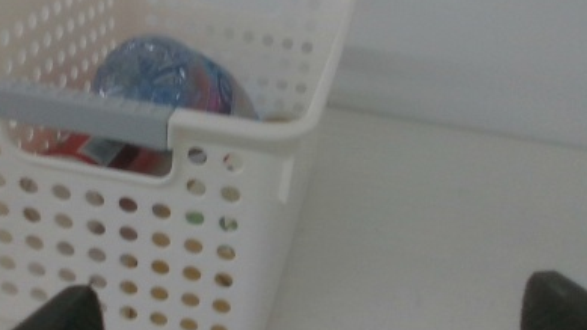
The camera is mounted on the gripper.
what is distance of the spot at x=110, y=323 to the camera
A rough figure will do.
Answer: 346 mm
What's the distance to the spot at x=467, y=211 from the camera position? A rough figure will do.
Answer: 535 mm
Measure how far the spot at x=467, y=211 and the spot at x=97, y=80 are from each other. A rough figure will do.
Answer: 293 mm
